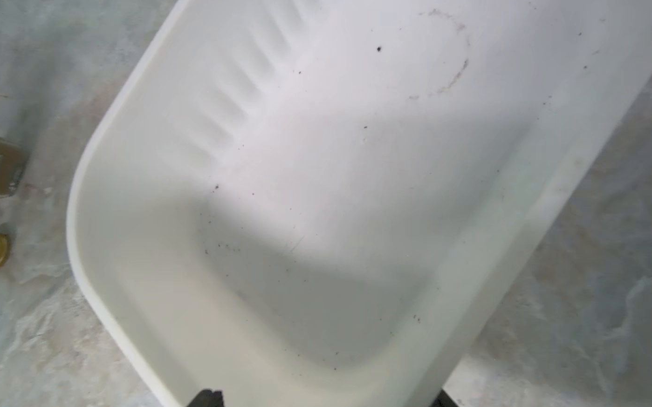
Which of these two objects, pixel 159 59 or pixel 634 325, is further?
pixel 159 59

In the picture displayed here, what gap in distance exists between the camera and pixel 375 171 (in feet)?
0.53

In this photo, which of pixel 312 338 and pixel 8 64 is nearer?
pixel 312 338

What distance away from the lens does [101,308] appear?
0.13 meters

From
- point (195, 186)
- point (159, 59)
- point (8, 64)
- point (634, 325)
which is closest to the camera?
point (634, 325)

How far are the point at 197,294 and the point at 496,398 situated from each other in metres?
0.15

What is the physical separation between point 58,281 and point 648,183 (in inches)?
12.94

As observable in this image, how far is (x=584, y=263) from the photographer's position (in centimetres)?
13.4

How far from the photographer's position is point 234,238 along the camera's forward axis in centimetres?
17.4

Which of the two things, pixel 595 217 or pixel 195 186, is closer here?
pixel 595 217

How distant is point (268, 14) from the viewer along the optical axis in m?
0.18

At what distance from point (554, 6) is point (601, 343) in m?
0.14

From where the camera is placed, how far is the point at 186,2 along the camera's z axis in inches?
6.11

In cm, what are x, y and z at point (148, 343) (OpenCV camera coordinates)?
(-7.3, 5.4, 12.3)

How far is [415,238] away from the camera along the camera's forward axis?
15.1cm

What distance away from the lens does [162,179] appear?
171 millimetres

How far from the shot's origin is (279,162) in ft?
0.58

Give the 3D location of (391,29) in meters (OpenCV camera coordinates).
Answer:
(0.035, -0.087, 0.178)

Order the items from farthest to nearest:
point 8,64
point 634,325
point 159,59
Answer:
point 8,64 > point 159,59 > point 634,325

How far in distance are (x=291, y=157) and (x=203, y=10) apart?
0.259 ft

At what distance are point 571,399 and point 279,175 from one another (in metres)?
0.16

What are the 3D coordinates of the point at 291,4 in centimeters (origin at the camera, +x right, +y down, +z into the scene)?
(-2.0, -10.5, 18.6)

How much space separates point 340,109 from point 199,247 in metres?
0.11
